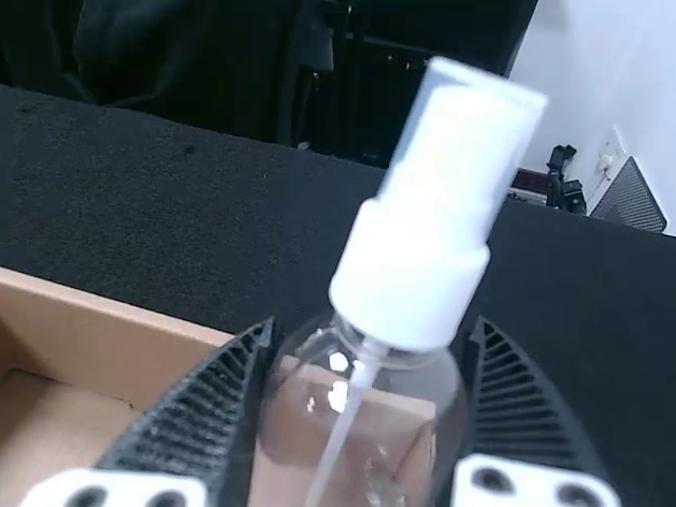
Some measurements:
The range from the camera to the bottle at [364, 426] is ten centimetres.
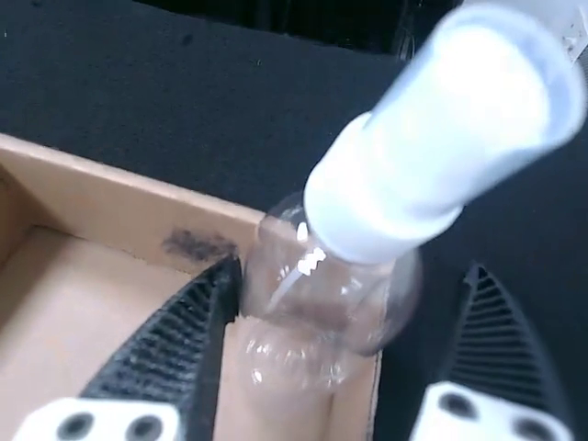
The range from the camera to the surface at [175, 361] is nine centimetres.
